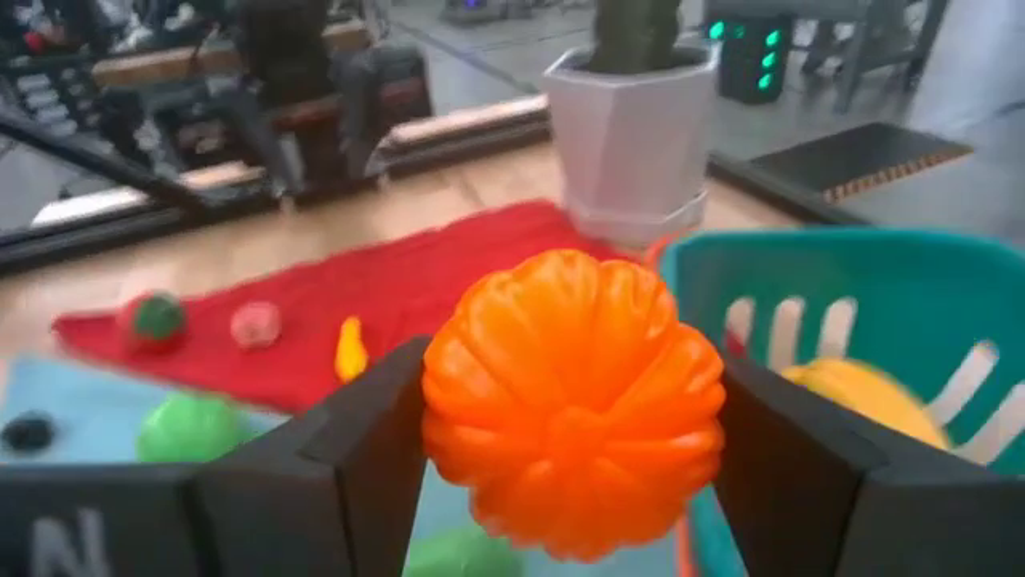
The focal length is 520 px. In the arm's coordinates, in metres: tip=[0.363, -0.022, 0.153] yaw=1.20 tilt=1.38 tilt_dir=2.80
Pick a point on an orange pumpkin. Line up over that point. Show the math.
Orange pumpkin: pixel (564, 399)
Where the gripper would land: (564, 377)
Error right in the image ~ -0.001 m
Error up in the image ~ -0.023 m
Image right, in the arm's axes = (cos(yaw), sin(yaw)) = (cos(1.20), sin(1.20)) = (0.362, 0.932)
Image up, in the arm's axes = (-sin(yaw), cos(yaw)) = (-0.932, 0.362)
Move = error right * image right + error up * image up = -0.001 * (0.362, 0.932) + (-0.023) * (-0.932, 0.362) = (0.021, -0.009) m
Target = tip + move = (0.363, -0.022) + (0.021, -0.009) = (0.384, -0.031) m
Length of the move = sqrt(0.021**2 + (-0.009)**2) = 0.023 m
Lined up before the move (within 0.02 m)? 0.023 >= 0.02, so no
